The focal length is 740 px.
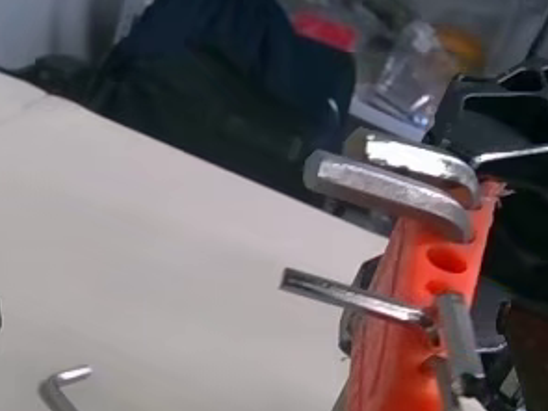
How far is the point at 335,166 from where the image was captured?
106 millimetres

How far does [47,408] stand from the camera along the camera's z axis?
0.913ft

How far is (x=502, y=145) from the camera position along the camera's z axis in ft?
0.447

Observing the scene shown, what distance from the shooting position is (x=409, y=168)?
11.3 centimetres

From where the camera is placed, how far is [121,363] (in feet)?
1.057

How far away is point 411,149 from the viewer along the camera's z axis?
0.113m

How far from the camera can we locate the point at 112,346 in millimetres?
331

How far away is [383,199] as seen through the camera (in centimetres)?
10.9

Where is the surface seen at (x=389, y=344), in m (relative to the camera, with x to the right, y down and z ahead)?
(0.017, 0.020, 0.108)

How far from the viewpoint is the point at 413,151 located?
113 mm
